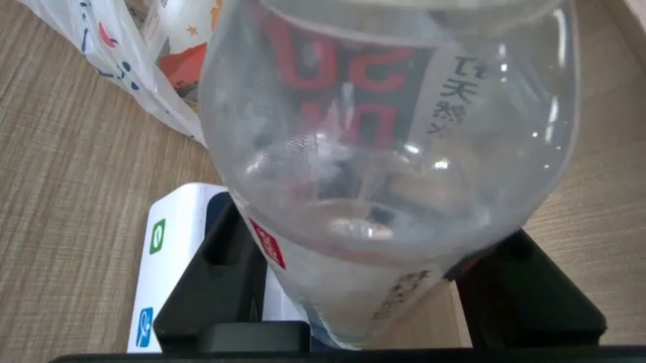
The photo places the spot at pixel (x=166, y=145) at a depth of 9.5 in.
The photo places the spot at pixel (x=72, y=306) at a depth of 6.9 in.
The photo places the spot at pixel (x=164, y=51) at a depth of 8.0 in.
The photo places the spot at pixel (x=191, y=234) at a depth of 6.8 in.
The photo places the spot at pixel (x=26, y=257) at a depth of 6.7 in.
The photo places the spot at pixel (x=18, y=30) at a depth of 7.9 in.
